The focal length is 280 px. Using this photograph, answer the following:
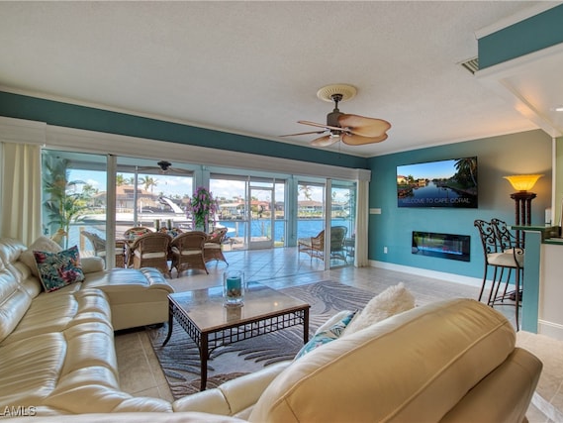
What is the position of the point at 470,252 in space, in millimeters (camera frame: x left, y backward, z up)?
(-3157, -4568, -678)

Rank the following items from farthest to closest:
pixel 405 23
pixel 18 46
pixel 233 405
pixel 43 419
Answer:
pixel 18 46 > pixel 405 23 > pixel 233 405 > pixel 43 419

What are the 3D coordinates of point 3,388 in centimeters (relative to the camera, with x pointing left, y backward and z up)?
(120, -120, -77)

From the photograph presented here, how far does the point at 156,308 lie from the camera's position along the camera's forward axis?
2789mm

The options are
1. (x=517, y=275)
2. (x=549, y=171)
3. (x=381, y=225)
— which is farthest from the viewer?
(x=381, y=225)

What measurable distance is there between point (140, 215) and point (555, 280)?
7761 millimetres

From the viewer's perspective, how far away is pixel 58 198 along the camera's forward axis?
345cm

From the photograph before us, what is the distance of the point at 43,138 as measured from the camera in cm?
305

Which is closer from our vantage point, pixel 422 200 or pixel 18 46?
pixel 18 46

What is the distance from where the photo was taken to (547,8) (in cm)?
157

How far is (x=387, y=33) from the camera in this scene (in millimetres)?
1883

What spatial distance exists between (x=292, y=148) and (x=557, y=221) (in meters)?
3.89

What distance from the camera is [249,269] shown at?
19.1 ft

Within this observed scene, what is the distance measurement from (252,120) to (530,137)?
4.04 metres

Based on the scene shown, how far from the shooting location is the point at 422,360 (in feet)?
1.97

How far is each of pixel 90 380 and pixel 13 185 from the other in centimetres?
285

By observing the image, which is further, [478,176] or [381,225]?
[381,225]

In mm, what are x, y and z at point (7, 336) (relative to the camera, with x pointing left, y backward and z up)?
(1663, -1689, -758)

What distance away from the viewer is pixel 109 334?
1824mm

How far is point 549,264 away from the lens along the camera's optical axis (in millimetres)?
2394

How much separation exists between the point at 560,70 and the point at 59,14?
10.7 ft

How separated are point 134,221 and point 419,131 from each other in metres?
6.68

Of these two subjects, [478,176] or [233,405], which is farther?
[478,176]
